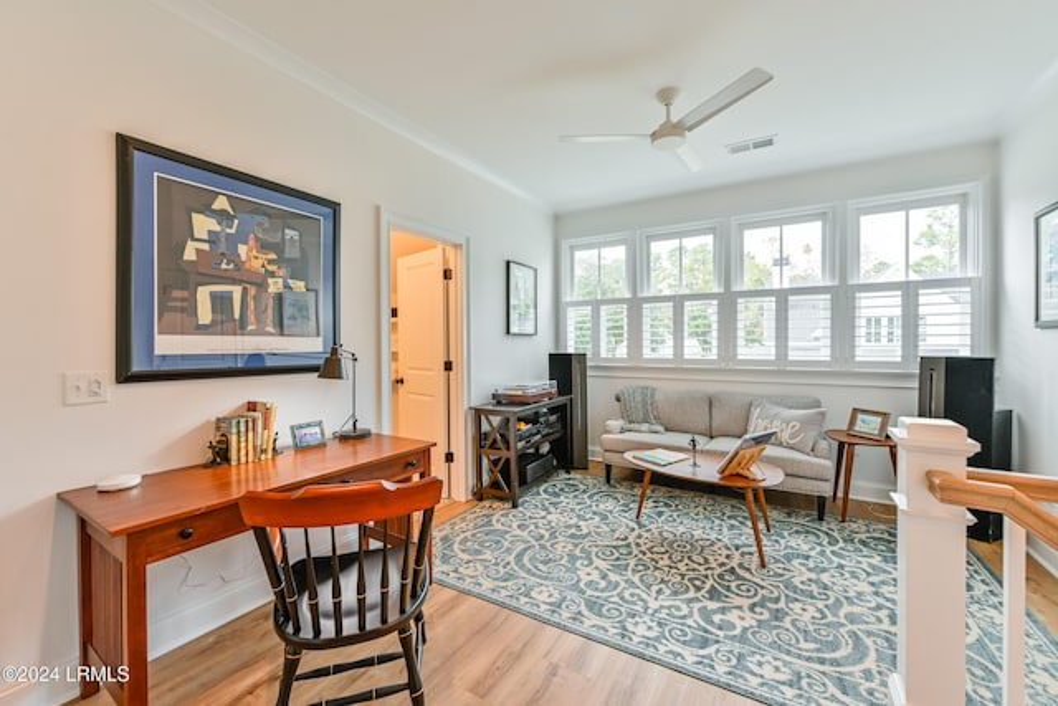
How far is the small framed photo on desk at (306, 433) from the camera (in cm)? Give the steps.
Endpoints: (291, 437), (325, 432)
Real size ~ 18.4 cm
Size in pixels = sqrt((325 - 291)**2 + (437 - 432)**2) = 34 px
Focal length ~ 430 px
Depth = focal length * real size / size in pixels = 430 * 18.4 / 34 = 232.7 cm
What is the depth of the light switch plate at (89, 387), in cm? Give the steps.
Endpoints: (62, 389), (110, 389)
Real size ~ 18.3 cm
Size in pixels = 110 - 62 = 48 px
Depth = focal length * real size / size in pixels = 430 * 18.3 / 48 = 163.9 cm
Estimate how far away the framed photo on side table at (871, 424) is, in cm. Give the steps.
Endpoints: (848, 420), (888, 427)
Real size ~ 31.0 cm
Size in pixels = sqrt((888 - 848)**2 + (427 - 420)**2) = 41 px
Depth = focal length * real size / size in pixels = 430 * 31.0 / 41 = 325.1 cm
